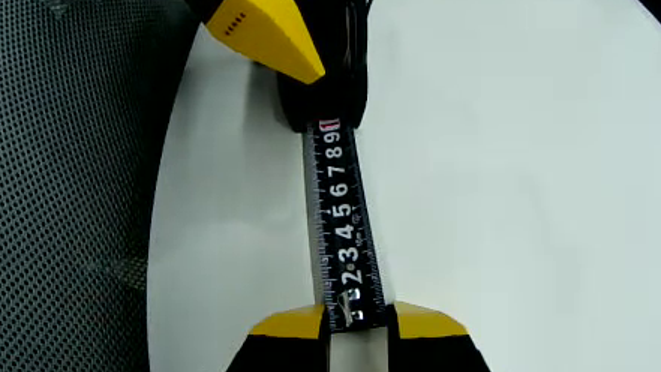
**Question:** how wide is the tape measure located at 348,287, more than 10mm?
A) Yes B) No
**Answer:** A)

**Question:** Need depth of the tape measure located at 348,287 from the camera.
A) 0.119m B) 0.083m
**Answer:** A)

